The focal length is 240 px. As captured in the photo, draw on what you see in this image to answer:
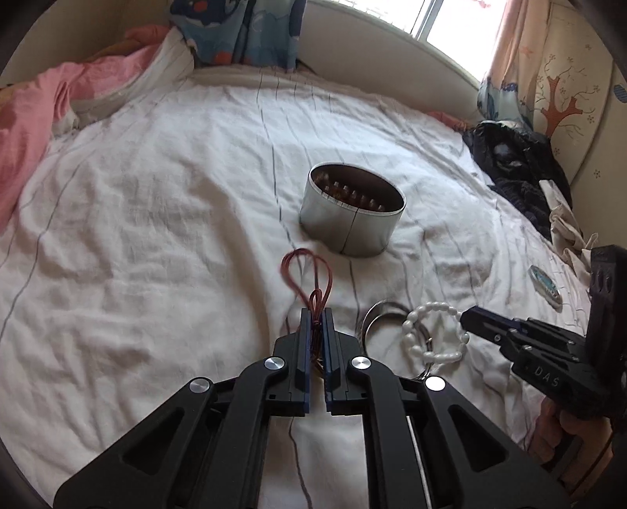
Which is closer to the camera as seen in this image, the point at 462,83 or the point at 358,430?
the point at 358,430

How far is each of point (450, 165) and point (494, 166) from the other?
0.807ft

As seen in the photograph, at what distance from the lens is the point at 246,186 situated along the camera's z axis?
216 millimetres

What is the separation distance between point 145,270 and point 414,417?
161 mm

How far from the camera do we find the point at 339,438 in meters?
0.096

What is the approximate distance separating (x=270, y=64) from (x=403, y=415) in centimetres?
100.5

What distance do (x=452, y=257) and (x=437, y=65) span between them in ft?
4.066

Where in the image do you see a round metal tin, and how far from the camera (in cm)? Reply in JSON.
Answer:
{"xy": [353, 213], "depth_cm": 18.7}

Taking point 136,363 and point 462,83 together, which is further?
point 462,83

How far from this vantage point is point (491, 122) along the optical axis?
60.2 centimetres

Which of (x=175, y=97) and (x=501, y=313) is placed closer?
(x=501, y=313)

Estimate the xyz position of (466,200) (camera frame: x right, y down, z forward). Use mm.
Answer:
(297, -105, 387)

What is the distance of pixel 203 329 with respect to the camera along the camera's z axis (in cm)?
11.6

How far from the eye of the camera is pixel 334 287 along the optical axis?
0.173 metres

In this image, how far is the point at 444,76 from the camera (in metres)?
0.869

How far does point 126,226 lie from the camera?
142mm

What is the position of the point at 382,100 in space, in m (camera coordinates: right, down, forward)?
(0.275, -0.605, 0.773)

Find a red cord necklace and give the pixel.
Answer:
[308, 274]

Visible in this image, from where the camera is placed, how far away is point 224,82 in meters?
0.548
